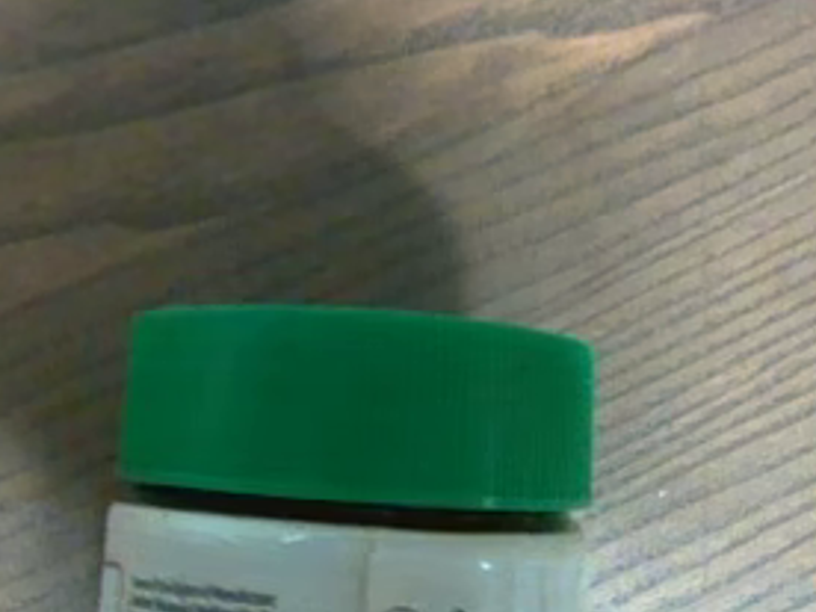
Query: How long would the green lid be if I held it up to a ruler, in cm?
Result: 5.9
Query: width of the green lid, in cm?
Result: 2.2
Query: How much distance separates the camera from the green lid, in cm?
Result: 10.7
